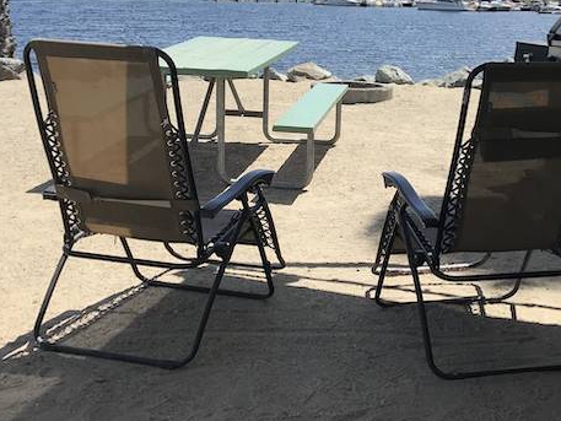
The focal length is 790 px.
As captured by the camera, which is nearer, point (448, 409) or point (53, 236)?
point (448, 409)

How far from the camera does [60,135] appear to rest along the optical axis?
294cm

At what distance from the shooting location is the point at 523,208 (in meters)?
2.78

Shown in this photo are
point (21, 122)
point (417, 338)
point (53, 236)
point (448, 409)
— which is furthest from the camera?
point (21, 122)

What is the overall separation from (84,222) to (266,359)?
0.84m

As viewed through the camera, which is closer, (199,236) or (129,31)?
(199,236)

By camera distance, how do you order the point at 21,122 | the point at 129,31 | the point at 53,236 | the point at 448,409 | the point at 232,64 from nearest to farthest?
the point at 448,409, the point at 53,236, the point at 232,64, the point at 21,122, the point at 129,31

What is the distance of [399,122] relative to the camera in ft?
23.7

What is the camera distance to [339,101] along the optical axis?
6030 millimetres

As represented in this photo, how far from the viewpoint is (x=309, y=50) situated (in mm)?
27482

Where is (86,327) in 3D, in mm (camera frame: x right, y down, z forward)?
(-725, 434, 3237)

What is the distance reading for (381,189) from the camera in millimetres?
5067

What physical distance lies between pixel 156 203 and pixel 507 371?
1.37 m

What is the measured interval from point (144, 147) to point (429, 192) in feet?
8.47

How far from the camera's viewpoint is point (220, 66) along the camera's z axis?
5.09 meters

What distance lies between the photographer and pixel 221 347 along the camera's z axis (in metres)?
3.02

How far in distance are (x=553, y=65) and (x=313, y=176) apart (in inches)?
118

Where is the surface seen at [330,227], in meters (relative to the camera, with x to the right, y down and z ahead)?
(0.28, 0.09, 4.39)

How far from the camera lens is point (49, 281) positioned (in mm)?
3603

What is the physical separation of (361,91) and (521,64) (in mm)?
5855

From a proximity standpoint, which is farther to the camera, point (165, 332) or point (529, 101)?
point (165, 332)

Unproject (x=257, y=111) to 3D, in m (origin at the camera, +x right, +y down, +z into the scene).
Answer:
(-0.21, -0.94, 7.43)

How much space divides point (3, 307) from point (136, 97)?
3.84 feet
